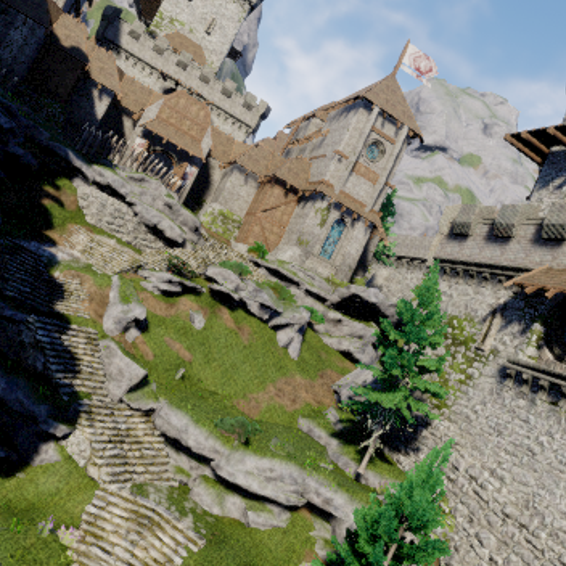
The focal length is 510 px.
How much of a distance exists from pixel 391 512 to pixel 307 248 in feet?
93.3

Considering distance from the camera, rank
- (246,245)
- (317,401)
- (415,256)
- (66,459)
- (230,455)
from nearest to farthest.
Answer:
1. (66,459)
2. (230,455)
3. (317,401)
4. (246,245)
5. (415,256)

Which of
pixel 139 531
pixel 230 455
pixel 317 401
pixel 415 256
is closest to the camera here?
pixel 139 531

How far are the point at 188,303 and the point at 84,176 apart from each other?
11.4 meters

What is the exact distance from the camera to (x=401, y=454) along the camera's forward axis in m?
27.4

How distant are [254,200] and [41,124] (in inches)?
786

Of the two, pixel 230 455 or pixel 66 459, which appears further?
pixel 230 455

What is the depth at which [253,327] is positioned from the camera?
33071 mm

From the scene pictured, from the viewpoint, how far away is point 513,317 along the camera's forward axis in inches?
1021

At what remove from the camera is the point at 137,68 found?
180 ft

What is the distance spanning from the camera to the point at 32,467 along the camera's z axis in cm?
1973

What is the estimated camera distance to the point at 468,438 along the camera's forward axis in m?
25.4

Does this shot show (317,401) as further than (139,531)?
Yes

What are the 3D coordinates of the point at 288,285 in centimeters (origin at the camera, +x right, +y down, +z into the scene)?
(32, 5, 4114)

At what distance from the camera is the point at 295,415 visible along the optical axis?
2960 cm

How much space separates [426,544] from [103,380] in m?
14.7

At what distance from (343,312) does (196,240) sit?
12821 mm

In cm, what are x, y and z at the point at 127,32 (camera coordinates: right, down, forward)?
(-1719, -2765, 5347)

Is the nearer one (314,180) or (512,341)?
(512,341)

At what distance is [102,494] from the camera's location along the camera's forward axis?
19011mm

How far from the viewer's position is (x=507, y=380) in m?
24.6

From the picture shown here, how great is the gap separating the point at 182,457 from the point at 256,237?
24.2 metres

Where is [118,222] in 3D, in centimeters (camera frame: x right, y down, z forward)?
(-1130, -418, 3411)
